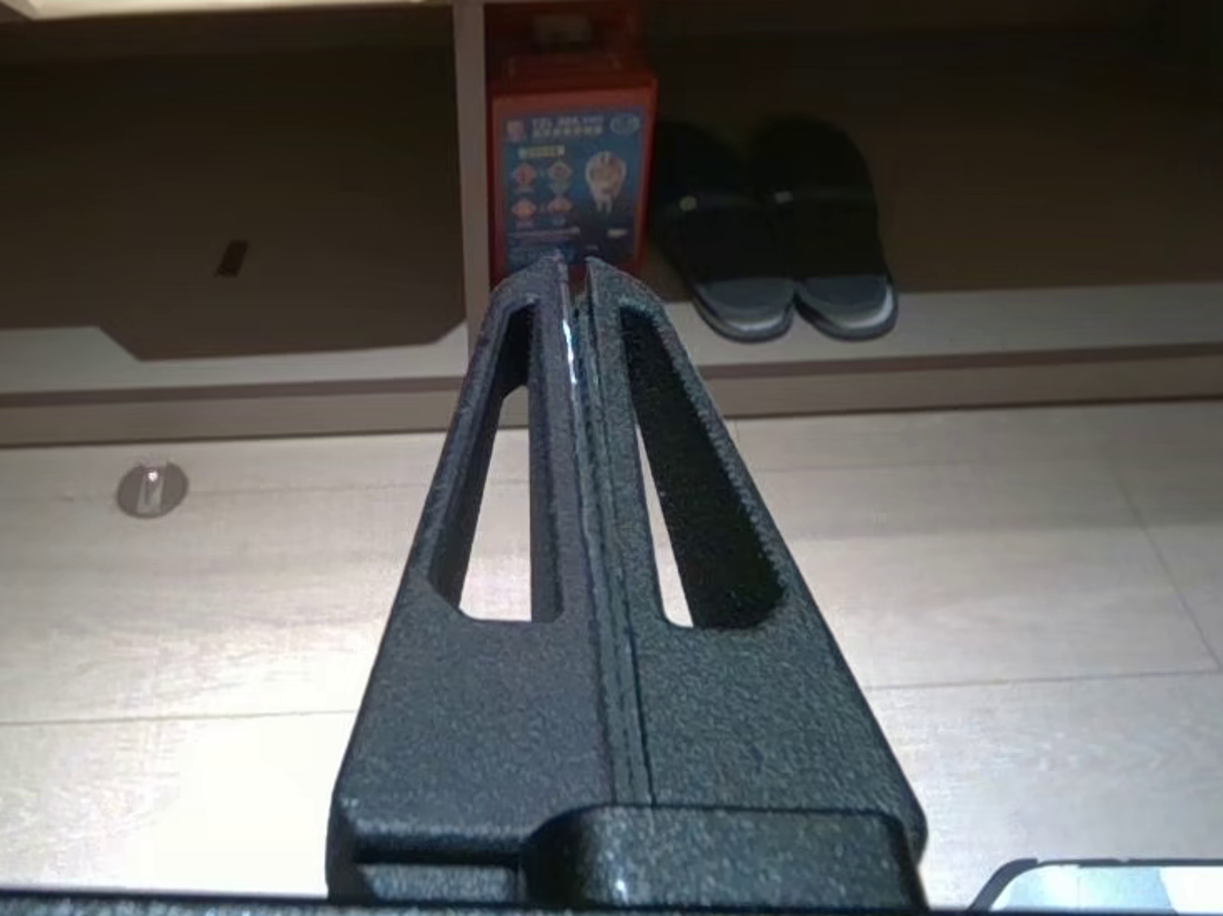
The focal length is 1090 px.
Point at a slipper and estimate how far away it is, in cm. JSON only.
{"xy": [713, 233], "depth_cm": 95.3}
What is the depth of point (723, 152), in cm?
103.4
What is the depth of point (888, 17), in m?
1.21
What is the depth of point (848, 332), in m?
0.90
